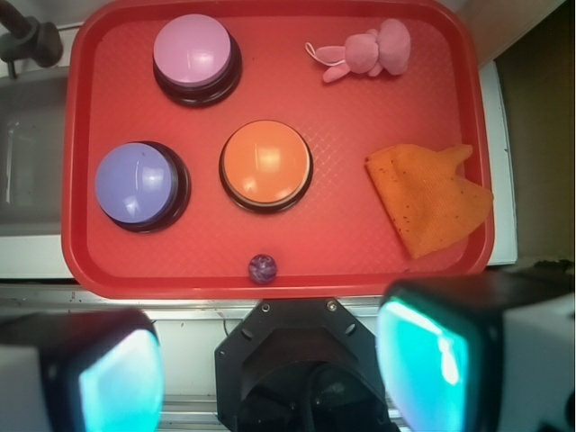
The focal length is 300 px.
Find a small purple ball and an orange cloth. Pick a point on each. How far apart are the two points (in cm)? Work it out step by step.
Small purple ball: at (262, 266), depth ~ 26.0 cm
Orange cloth: at (429, 197), depth ~ 26.3 cm
Difference across the image ~ 16.3 cm
Depth difference = 26.3 - 26.0 = 0.3 cm
Distance = sqrt(difference across the image**2 + depth difference**2) = sqrt(16.3**2 + 0.3**2) = 16.3 cm
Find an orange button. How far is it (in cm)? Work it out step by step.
Location: (265, 166)
Edges: (265, 120), (265, 211)
Apparent span = 211 - 120 = 91 px
Actual span ~ 7.8 cm
Depth = focal length * actual span / apparent span = 300 * 7.8 / 91 = 25.7 cm
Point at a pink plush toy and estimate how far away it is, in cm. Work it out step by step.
Location: (370, 50)
Edges: (328, 66), (409, 42)
Apparent span = sqrt((409 - 328)**2 + (66 - 42)**2) = 84 px
Actual span ~ 7.4 cm
Depth = focal length * actual span / apparent span = 300 * 7.4 / 84 = 26.4 cm
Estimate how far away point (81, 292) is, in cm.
27.9
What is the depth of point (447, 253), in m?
0.29
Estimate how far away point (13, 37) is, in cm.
25.3
